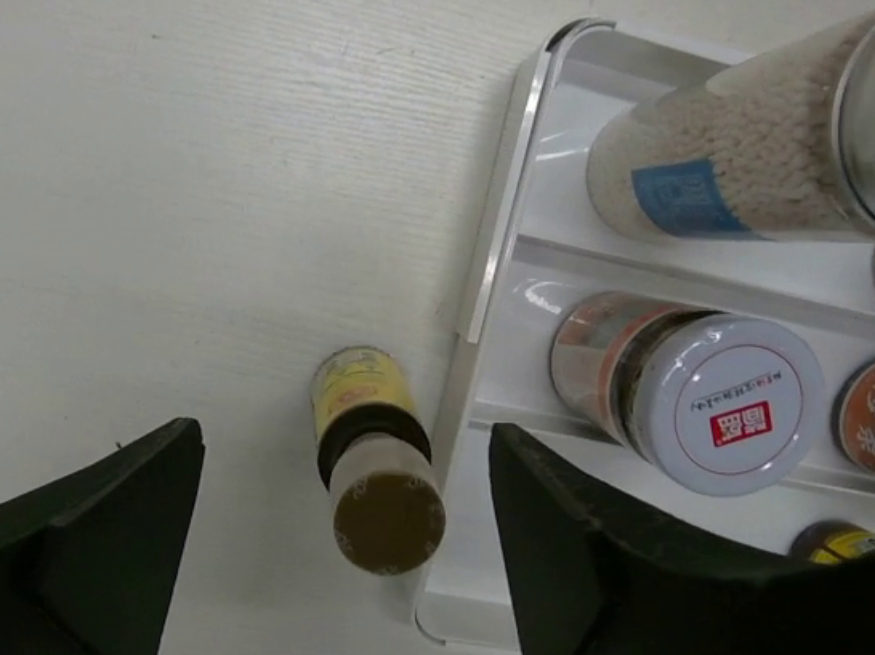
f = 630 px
Q1. Fingertips to the white tray at 545,253: how far?
A1. Around 17.7 cm

